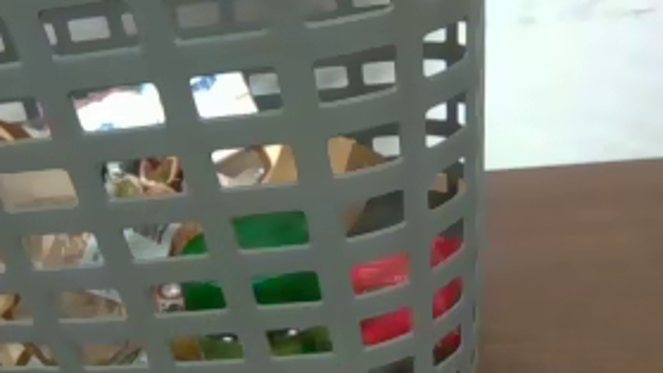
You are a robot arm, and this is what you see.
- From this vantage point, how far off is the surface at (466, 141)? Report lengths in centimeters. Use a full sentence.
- From the viewpoint of this photo, the surface at (466, 141) is 26.9 centimeters away.
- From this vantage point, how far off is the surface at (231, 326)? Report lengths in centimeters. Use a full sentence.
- From the viewpoint of this photo, the surface at (231, 326) is 28.2 centimeters away.
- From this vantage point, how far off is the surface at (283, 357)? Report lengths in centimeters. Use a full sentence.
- From the viewpoint of this photo, the surface at (283, 357) is 28.8 centimeters away.
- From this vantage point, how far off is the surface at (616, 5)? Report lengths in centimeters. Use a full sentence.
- From the viewpoint of this photo, the surface at (616, 5) is 54.0 centimeters away.
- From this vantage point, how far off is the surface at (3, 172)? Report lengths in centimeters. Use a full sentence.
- From the viewpoint of this photo, the surface at (3, 172) is 25.7 centimeters away.
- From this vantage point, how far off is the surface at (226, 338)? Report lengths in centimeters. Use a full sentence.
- From the viewpoint of this photo, the surface at (226, 338) is 29.9 centimeters away.
